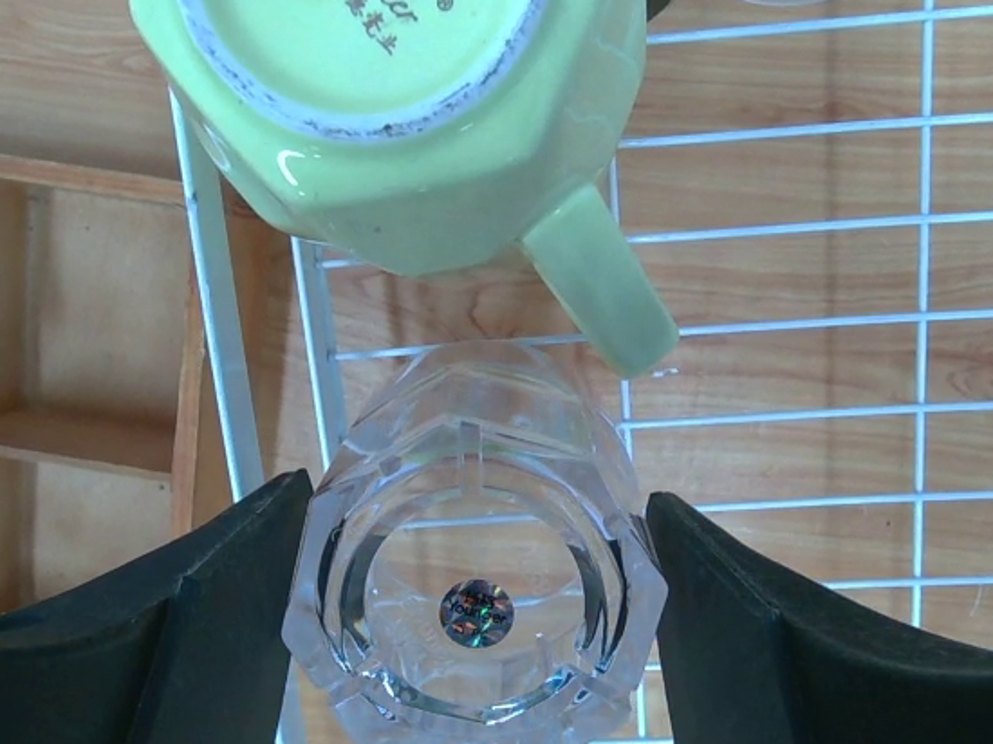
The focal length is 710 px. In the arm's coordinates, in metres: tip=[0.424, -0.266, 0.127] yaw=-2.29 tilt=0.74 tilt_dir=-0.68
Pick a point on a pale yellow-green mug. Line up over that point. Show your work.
Pale yellow-green mug: pixel (426, 125)
Going straight down, the gripper lands at: (480, 503)
Error right in the picture ≈ -0.004 m
Error up in the picture ≈ 0.061 m
Picture right, in the arm's axes = (cos(yaw), sin(yaw)) = (cos(-2.29), sin(-2.29)) = (-0.659, -0.752)
Picture up, in the arm's axes = (-sin(yaw), cos(yaw)) = (0.752, -0.659)
Move = error right · picture right + error up · picture up = -0.004 · (-0.659, -0.752) + 0.061 · (0.752, -0.659) = (0.049, -0.037) m
New position = tip + move = (0.424, -0.266) + (0.049, -0.037) = (0.473, -0.303) m
Length of the move = √(0.049² + (-0.037)²) = 0.061 m
Already lined up (within 0.02 m)? 0.061 ≥ 0.02, so no
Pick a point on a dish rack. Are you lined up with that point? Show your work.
Dish rack: pixel (827, 185)
Going straight down, the gripper lands at: (480, 503)
Error right in the picture ≈ 0.108 m
Error up in the picture ≈ 0.086 m
Picture right, in the arm's axes = (cos(yaw), sin(yaw)) = (cos(-2.29), sin(-2.29)) = (-0.659, -0.752)
Picture up, in the arm's axes = (-sin(yaw), cos(yaw)) = (0.752, -0.659)
Move = error right · picture right + error up · picture up = 0.108 · (-0.659, -0.752) + 0.086 · (0.752, -0.659) = (-0.007, -0.138) m
New position = tip + move = (0.424, -0.266) + (-0.007, -0.138) = (0.417, -0.404) m
Length of the move = √((-0.007)² + (-0.138)²) = 0.138 m
Lined up (within 0.02 m)? 0.138 ≥ 0.02, so no
